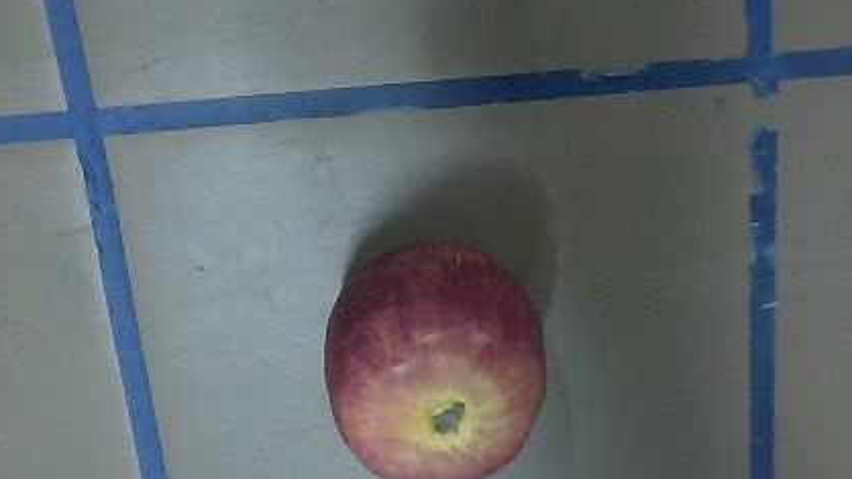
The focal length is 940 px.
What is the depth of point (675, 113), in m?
0.336
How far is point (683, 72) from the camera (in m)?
0.331
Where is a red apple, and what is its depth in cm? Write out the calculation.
Location: (437, 380)
Edge pixels: (326, 382), (542, 351)
Apparent size = sqrt((542 - 326)^2 + (382 - 351)^2) = 218 px
Real size: about 7.0 cm
Depth = focal length * real size / apparent size = 940 * 7.0 / 218 = 30.2 cm
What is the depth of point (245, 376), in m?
0.363
